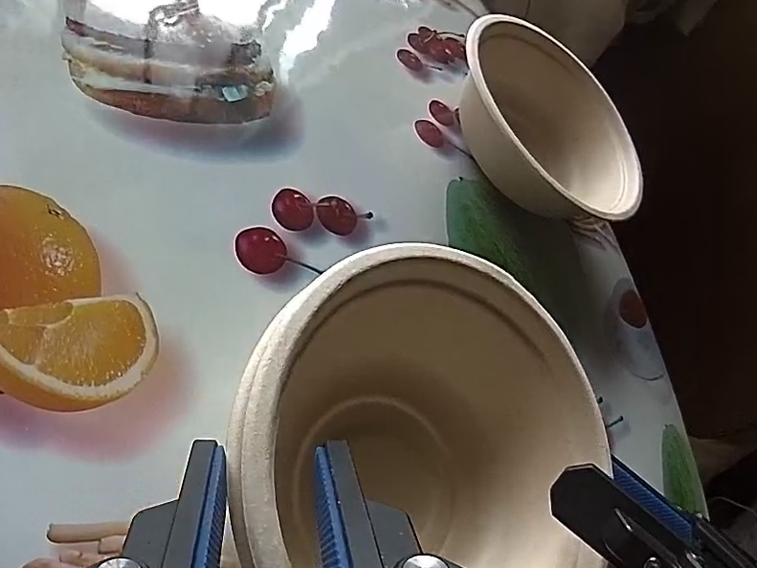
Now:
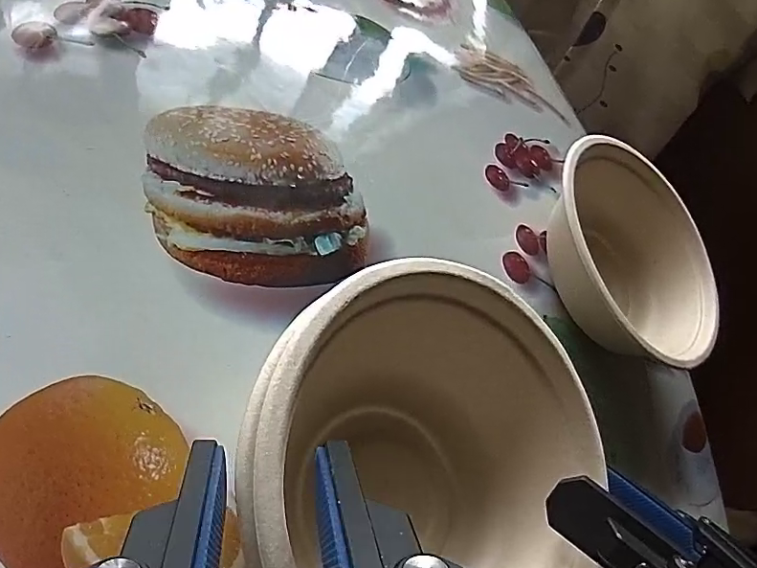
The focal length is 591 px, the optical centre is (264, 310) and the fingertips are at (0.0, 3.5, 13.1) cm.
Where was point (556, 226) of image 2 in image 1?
[468, 100]
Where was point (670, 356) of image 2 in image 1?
[594, 208]
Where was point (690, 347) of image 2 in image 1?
[616, 203]
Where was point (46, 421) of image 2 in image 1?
out of view
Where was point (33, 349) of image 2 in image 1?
out of view
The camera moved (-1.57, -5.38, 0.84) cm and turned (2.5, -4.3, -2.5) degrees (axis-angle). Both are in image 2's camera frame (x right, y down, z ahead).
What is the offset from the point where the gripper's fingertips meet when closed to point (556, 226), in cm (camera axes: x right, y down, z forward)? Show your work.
In image 1: (468, 100)
Lens distortion: too large to triangulate
Depth by eye: about 26.1 cm
Right of the camera: about 14.3 cm
Down from the camera: about -4.1 cm
From the fingertips = (right, down, depth) - fingertips = (14.3, -4.1, 26.1) - (0.0, 3.5, 13.1) = (14.3, -7.6, 13.0) cm
Between the fingers? no
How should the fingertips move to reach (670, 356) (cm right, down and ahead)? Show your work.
In image 1: (594, 208)
Lens distortion: too large to triangulate
Depth by eye: about 23.0 cm
Right of the camera: about 19.1 cm
Down from the camera: about 2.2 cm
From the fingertips = (right, down, depth) - fingertips = (19.1, 2.2, 23.0) - (0.0, 3.5, 13.1) = (19.1, -1.3, 9.9) cm
Between the fingers? no
